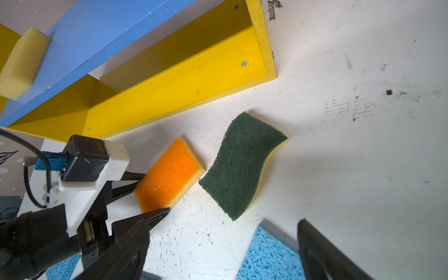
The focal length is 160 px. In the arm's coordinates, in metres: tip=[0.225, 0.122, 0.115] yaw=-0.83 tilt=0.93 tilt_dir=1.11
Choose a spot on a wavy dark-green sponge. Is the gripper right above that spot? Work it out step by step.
Wavy dark-green sponge: pixel (239, 167)
Spot straight below the gripper: (263, 217)
Offset right in the image ≈ -0.019 m
Offset up in the image ≈ 0.052 m
Image right, in the arm's axes = (cos(yaw), sin(yaw)) = (cos(-0.83), sin(-0.83)) = (0.675, -0.738)
Image up, in the arm's axes = (-sin(yaw), cos(yaw)) = (0.738, 0.675)
Move = offset right × image right + offset up × image up = -0.019 × (0.675, -0.738) + 0.052 × (0.738, 0.675) = (0.026, 0.049) m
Target = tip + move = (0.225, 0.122) + (0.026, 0.049) = (0.251, 0.171) m
Length of the move = √(0.026² + 0.049²) = 0.055 m
Lined up (within 0.02 m)? 0.055 ≥ 0.02, so no
